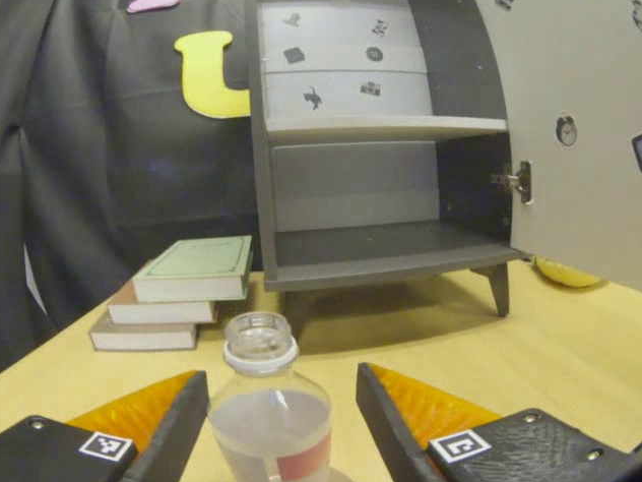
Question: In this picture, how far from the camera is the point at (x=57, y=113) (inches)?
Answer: 24.9 inches.

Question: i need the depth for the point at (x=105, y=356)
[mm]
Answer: 384 millimeters.

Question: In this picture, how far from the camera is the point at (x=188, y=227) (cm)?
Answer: 80.1 centimeters.

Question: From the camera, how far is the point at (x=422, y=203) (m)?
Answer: 0.687 meters.

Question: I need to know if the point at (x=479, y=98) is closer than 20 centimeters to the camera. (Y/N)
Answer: N.

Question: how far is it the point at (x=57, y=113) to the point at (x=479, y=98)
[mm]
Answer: 1060 millimeters.

